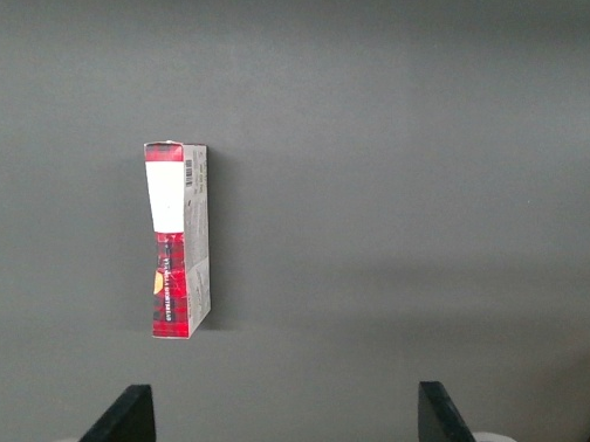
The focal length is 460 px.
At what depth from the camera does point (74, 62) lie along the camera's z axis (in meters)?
0.526

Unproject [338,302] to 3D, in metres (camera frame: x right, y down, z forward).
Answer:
(0.055, 0.102, 0.559)

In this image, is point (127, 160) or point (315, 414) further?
point (315, 414)

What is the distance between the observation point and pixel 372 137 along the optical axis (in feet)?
1.715

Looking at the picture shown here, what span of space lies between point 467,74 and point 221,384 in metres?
0.481

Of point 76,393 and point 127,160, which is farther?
point 76,393

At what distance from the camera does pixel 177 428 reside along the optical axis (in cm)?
60.0

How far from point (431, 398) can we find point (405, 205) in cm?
42.8

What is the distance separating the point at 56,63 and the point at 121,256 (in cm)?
22.9

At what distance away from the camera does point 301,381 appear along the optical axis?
579mm

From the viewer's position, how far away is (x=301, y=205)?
54.1 centimetres

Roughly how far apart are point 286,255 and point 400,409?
0.854 feet

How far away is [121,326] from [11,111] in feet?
0.925

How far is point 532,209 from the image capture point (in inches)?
20.72

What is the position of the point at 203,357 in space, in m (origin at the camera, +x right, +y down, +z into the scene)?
(-0.117, 0.175, 0.579)

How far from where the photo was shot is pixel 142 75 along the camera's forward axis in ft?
1.719

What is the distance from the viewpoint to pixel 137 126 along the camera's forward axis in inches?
20.95

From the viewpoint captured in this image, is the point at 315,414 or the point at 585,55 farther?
the point at 315,414

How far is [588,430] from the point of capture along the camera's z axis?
0.571m

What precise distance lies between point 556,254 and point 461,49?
0.267m

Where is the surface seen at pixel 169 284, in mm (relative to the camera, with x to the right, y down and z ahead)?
(-128, 66, 467)
